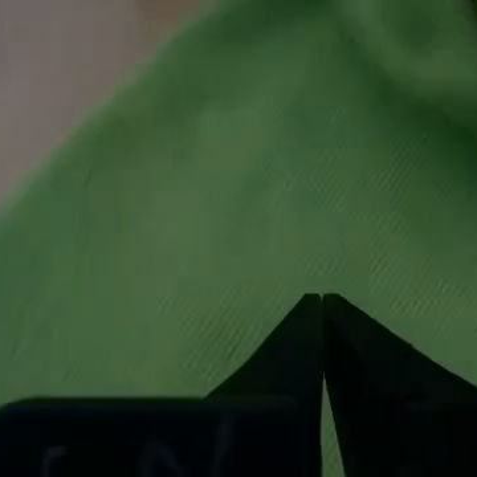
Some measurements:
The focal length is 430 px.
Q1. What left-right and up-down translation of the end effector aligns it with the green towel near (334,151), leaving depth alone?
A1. 0.2 in to the right and 1.4 in up.

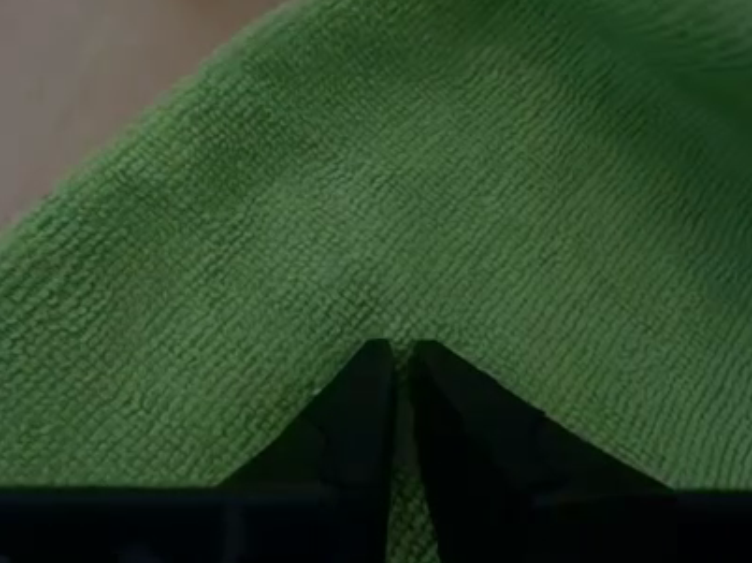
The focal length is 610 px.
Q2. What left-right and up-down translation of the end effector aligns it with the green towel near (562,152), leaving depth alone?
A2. 1.3 in to the right and 1.4 in up.

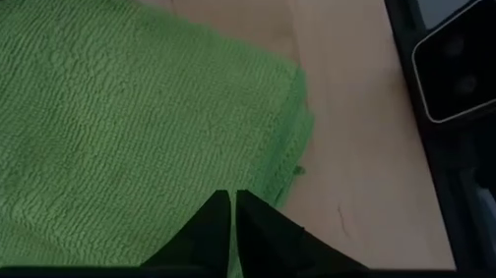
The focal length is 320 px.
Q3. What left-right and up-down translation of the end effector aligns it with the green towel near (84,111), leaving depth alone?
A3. 2.6 in to the left and 1.0 in up.

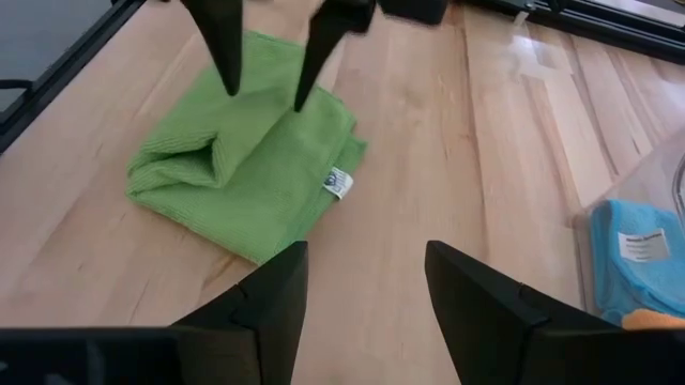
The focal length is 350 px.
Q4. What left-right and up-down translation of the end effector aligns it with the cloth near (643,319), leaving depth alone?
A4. 6.5 in to the right and 3.2 in down.

